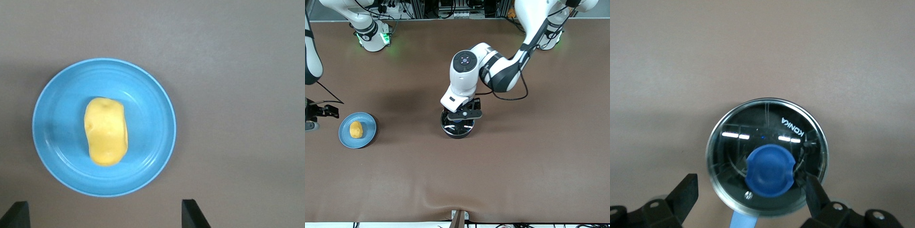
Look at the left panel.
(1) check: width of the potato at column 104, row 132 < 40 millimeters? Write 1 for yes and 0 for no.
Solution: 0
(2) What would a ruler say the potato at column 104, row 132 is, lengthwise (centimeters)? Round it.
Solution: about 9 centimeters
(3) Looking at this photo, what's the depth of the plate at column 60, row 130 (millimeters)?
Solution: about 365 millimeters
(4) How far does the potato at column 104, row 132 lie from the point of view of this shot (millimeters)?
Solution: about 316 millimeters
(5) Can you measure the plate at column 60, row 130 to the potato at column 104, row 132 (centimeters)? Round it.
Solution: about 8 centimeters
